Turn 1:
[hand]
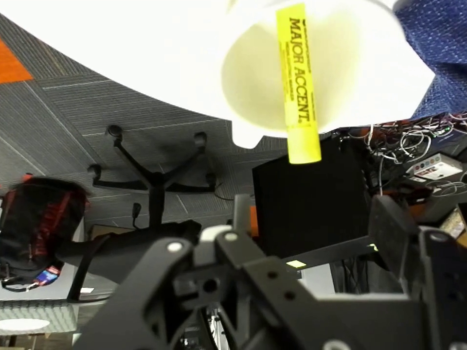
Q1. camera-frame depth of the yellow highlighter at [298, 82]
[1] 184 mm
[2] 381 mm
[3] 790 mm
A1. 1

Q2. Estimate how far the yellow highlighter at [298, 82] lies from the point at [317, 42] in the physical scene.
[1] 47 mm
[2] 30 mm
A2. 2

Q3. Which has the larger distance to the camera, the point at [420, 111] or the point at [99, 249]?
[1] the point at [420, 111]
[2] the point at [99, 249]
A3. 2

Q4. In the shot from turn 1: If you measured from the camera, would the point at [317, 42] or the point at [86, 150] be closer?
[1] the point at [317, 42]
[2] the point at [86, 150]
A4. 1

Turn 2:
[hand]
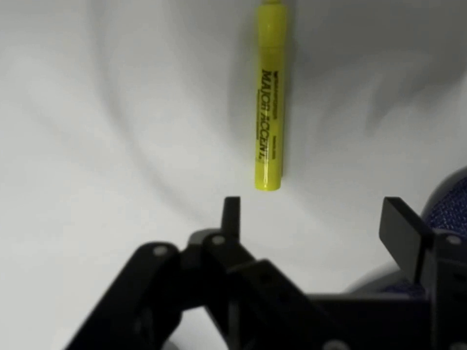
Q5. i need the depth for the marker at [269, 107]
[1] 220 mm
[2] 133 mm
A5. 1

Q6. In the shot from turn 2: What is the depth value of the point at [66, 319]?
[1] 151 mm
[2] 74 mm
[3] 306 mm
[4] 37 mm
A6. 3

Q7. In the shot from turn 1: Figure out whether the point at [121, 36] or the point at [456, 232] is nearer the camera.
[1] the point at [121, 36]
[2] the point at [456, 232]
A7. 1

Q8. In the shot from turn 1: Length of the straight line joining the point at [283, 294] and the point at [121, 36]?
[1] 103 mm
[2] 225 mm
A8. 2

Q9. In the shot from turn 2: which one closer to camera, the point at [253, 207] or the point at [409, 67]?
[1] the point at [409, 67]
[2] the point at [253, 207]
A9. 1

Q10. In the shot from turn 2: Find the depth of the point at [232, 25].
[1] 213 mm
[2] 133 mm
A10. 1

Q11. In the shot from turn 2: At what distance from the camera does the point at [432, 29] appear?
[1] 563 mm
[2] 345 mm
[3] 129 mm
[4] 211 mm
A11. 4

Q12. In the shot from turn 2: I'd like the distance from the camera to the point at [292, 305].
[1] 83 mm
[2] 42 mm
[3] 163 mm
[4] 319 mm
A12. 1

